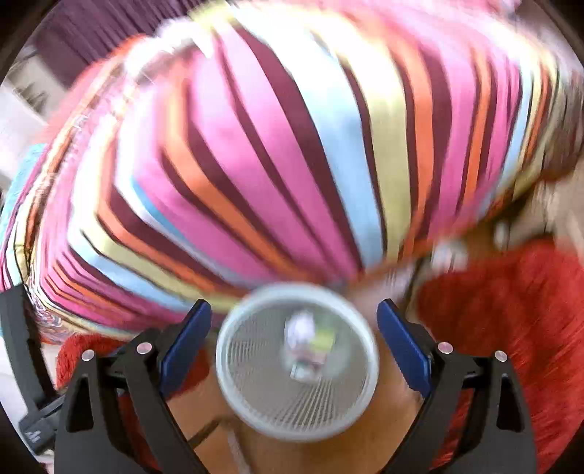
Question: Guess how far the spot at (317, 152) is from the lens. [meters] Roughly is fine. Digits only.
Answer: 0.14

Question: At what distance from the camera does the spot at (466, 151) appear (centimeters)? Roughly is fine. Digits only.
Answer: 16

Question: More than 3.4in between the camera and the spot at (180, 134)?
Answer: yes

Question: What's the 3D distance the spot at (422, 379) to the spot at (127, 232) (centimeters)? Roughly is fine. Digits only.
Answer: 22

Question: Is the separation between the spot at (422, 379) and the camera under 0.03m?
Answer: no

